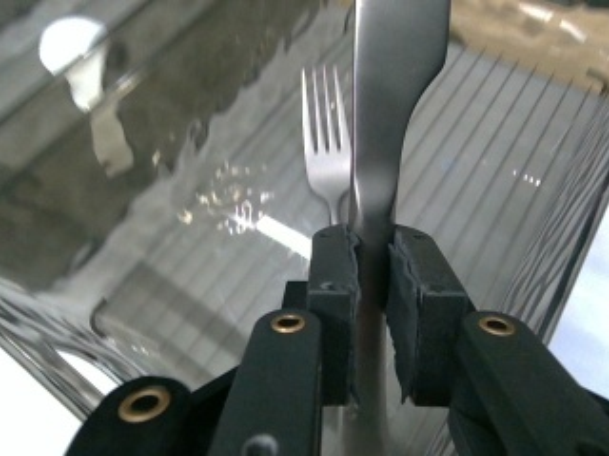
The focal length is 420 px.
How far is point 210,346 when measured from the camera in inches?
7.02

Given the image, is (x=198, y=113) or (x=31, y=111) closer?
(x=31, y=111)

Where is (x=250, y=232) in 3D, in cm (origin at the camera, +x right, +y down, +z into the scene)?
(-2.6, 0.2, 19.9)

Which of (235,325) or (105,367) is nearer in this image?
(105,367)

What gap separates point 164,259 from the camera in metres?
0.198

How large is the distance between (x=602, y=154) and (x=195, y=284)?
0.555ft

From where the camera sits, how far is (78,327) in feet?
0.599

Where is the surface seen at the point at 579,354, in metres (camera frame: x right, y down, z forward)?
(0.110, 0.051, 0.158)

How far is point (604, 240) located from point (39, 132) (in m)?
0.234

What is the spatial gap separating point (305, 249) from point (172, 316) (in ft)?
0.216

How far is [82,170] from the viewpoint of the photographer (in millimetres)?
177

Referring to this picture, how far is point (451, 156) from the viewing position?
0.678ft

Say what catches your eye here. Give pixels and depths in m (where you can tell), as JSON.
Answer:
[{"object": "fork", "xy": [326, 133], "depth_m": 0.217}, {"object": "flat metal utensil handle", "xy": [394, 86]}]

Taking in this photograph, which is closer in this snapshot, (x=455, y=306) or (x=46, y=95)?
(x=455, y=306)

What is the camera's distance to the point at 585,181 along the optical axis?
0.453ft

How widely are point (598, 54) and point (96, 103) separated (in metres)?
0.242

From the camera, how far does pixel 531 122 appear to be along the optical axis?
21.1 cm

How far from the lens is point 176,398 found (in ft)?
0.185
